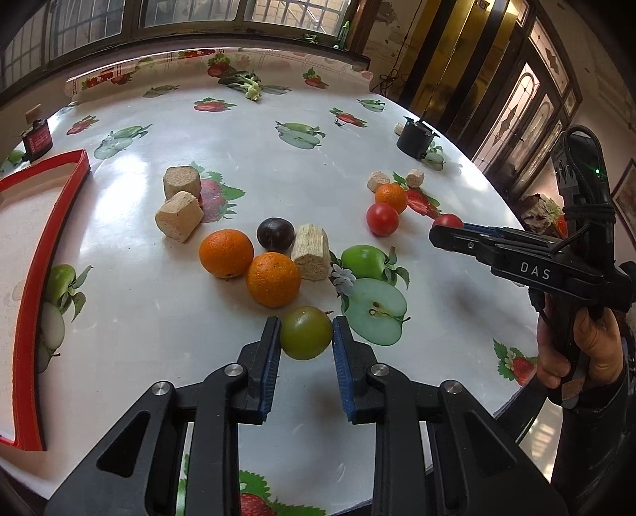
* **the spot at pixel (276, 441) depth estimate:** 4.3 inches
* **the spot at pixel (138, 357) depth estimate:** 4.6 inches
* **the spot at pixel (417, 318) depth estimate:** 7.3 inches
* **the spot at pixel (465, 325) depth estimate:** 7.6 inches
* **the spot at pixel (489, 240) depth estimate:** 5.2 inches
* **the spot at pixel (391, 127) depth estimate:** 18.7 inches
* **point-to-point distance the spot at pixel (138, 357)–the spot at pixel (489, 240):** 9.5 inches
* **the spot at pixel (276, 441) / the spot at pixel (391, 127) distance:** 23.1 inches
